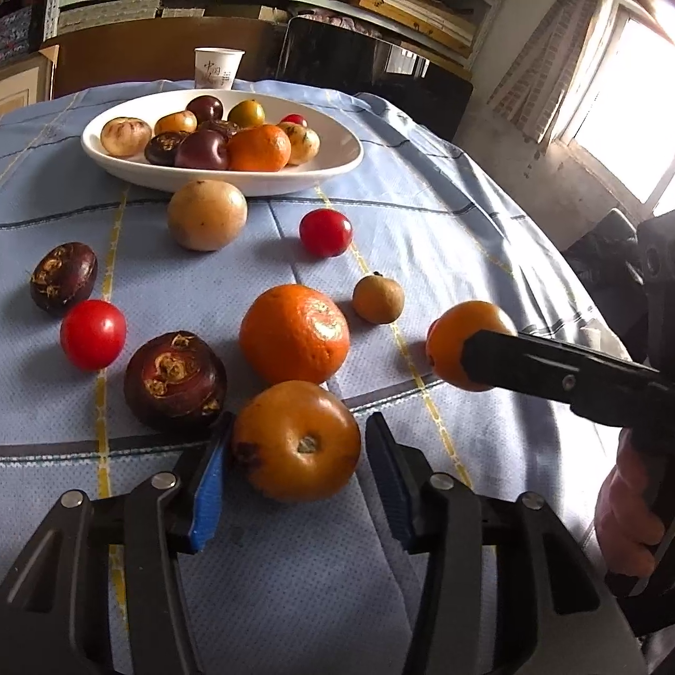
The persimmon-like orange fruit at [295, 436] is roughly 4.1 cm across.
The distance separating the red fruit at [93, 331] and the tan round fruit at [208, 212] is roughly 8.3 cm.
As for the red fruit at [93, 331] and the tan round fruit at [208, 212], the farther away is the tan round fruit.
The persimmon-like orange fruit at [295, 436] appears at a camera distance of 9.8 cm.
